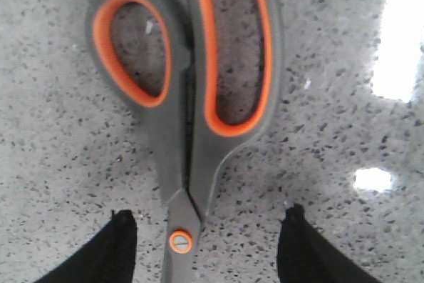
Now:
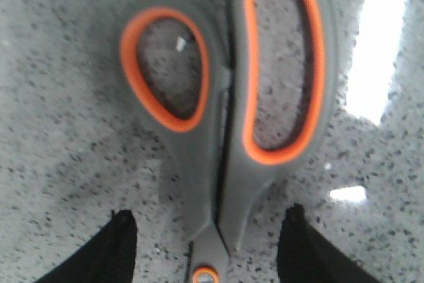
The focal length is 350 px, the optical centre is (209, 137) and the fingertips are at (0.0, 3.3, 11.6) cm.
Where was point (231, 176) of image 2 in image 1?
[196, 147]
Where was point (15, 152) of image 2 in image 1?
[15, 127]
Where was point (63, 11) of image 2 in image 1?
out of view
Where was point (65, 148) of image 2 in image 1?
[57, 123]
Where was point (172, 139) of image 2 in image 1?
[144, 114]
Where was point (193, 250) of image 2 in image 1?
[169, 215]
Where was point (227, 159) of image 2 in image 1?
[193, 132]
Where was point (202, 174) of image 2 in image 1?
[172, 145]
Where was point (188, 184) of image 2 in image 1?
[160, 155]
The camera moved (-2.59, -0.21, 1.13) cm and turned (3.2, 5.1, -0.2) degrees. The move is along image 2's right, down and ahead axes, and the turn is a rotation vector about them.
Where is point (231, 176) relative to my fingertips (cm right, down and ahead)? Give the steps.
Match in image 1: (196, 147)
Lens distortion: small
Corrected for the turn = (196, 147) rotated by (-3.2, -5.1, 0.2) degrees = (164, 167)
Parallax in x = 164 - 231 = -67 px
Pixels from centre = 164 - 209 = -45 px
Depth = (focal length · move right - pixels from centre · move ahead) / parallax = (350 · (-2.59) - (-45) · 1.13) / (-67) = (-906.5 - (-50.85)) / (-67) = -855.65 / (-67) = 12.8 cm
Right of the camera = (x - centre x) · depth / focal length = (231 - 209) · 12.8 / 350 = 0.8 cm
Down from the camera = (y - centre y) · depth / focal length = (176 - 137) · 12.8 / 350 = 1.4 cm
From the fingertips = (right, down, depth) - fingertips = (0.8, 1.4, 12.8) - (0.0, 3.3, 11.6) = (0.8, -1.9, 1.2) cm
Is that point where the fingertips would close? no
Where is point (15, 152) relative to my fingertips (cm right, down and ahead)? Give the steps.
Match in image 1: (15, 127)
Lens distortion: small
Corrected for the turn = (15, 127) rotated by (-3.2, -5.1, 0.2) degrees = (-28, 146)
Parallax in x = -28 - 15 = -43 px
Pixels from centre = -28 - 209 = -237 px
Depth = (focal length · move right - pixels from centre · move ahead) / parallax = (350 · (-2.59) - (-237) · 1.13) / (-43) = (-906.5 - (-267.81)) / (-43) = -638.69 / (-43) = 14.9 cm
Right of the camera = (x - centre x) · depth / focal length = (15 - 209) · 14.9 / 350 = -8.3 cm
Down from the camera = (y - centre y) · depth / focal length = (152 - 137) · 14.9 / 350 = 0.6 cm
From the fingertips = (right, down, depth) - fingertips = (-8.3, 0.6, 14.9) - (0.0, 3.3, 11.6) = (-8.3, -2.7, 3.3) cm
Is that point where the fingertips would close? no
